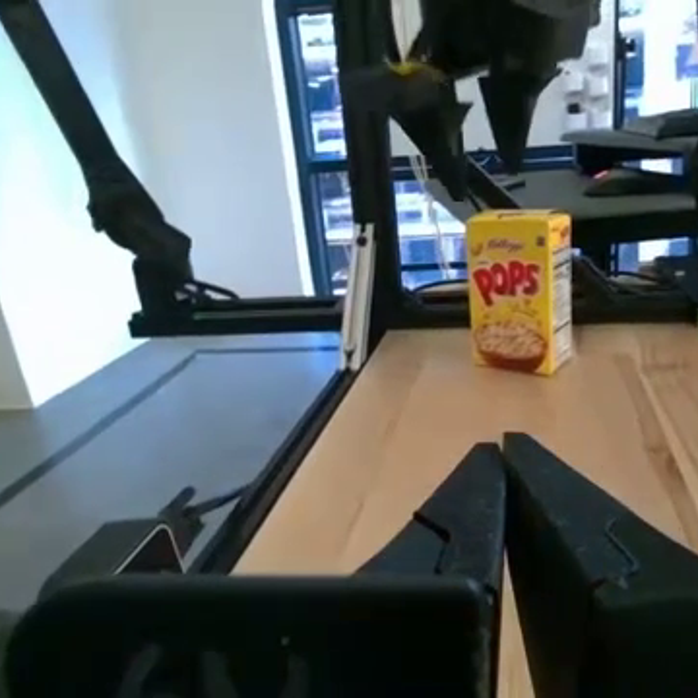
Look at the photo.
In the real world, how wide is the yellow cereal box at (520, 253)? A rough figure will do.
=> 8 cm
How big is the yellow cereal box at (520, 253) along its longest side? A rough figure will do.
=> 13 cm
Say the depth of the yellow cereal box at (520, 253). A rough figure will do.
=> 48 cm
